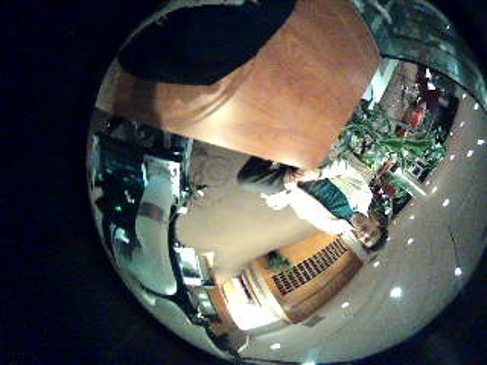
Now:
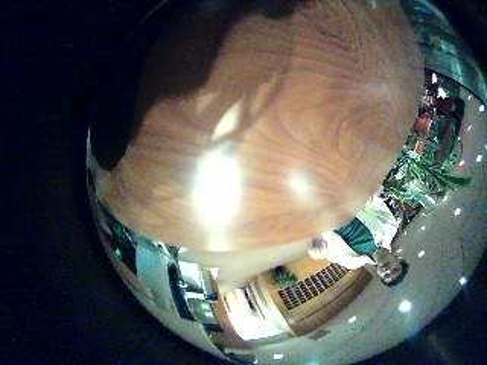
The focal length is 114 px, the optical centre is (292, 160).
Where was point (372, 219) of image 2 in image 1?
[346, 186]
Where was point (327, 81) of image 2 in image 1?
[272, 70]
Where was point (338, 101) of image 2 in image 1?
[277, 76]
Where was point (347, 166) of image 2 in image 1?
[290, 105]
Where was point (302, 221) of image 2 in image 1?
[270, 134]
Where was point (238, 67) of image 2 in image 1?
[247, 68]
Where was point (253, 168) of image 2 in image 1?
[248, 95]
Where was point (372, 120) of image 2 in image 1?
[300, 84]
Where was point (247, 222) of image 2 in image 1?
[243, 122]
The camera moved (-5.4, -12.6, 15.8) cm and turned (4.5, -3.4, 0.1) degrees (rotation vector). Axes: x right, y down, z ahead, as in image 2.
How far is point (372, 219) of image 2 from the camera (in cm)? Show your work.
Same point in image 1: (346, 186)
Lens distortion: too large to triangulate
Estimated depth ~ 55.4 cm
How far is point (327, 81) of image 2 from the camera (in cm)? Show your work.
Same point in image 1: (272, 70)
Lens distortion: too large to triangulate
Estimated depth ~ 6.4 cm
